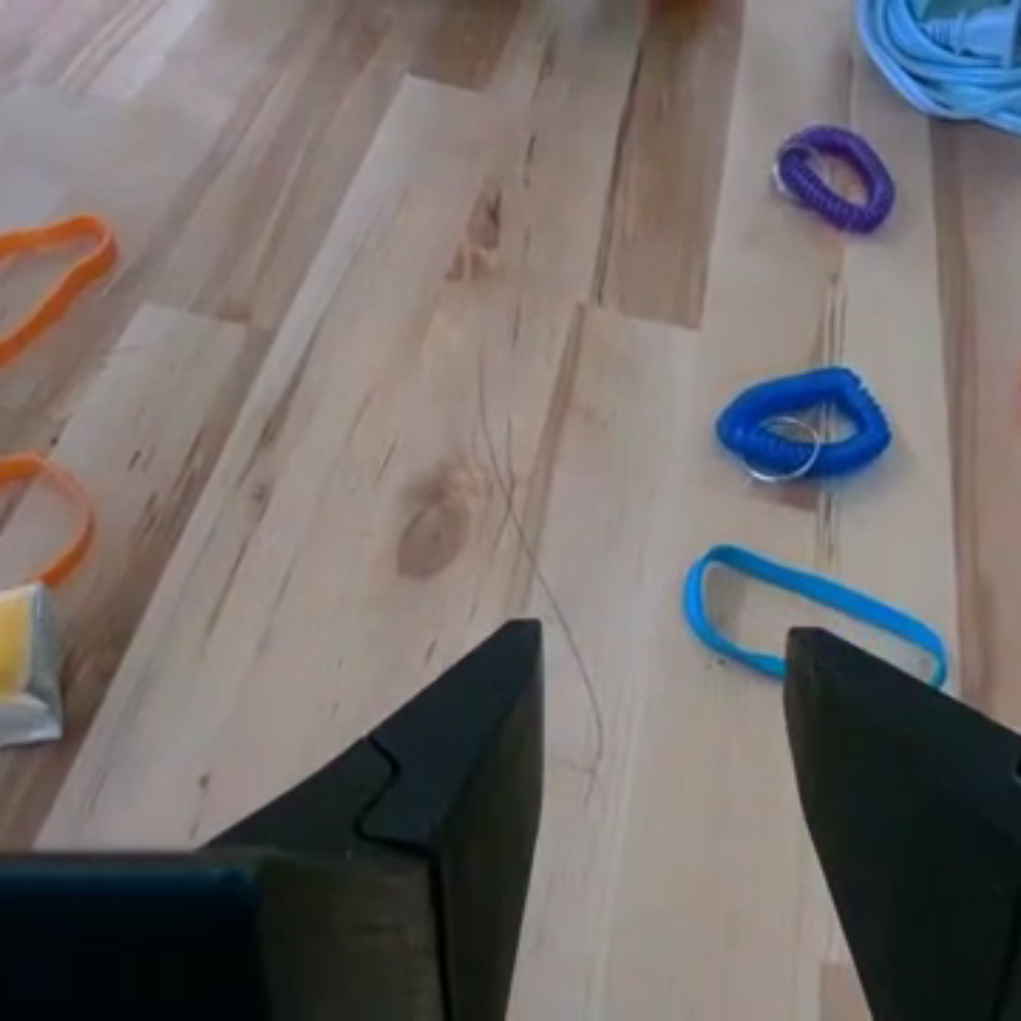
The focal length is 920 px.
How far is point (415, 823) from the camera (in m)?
0.062
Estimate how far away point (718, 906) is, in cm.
21.9
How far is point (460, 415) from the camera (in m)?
0.283
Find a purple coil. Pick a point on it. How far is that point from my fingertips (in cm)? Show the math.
Where the fingertips would meet: at (664, 678), depth ≈ 11.0 cm
Purple coil: at (821, 140), depth ≈ 37.8 cm
Ahead = object depth - fingertip depth = 37.8 - 11.0 = 26.8 cm
Right of the fingertips ≈ 9.0 cm
Down from the fingertips ≈ -17.5 cm
Distance = √(ahead² + right² + down²) = √(26.8² + 9.0² + (-17.5)²) = 33.2 cm
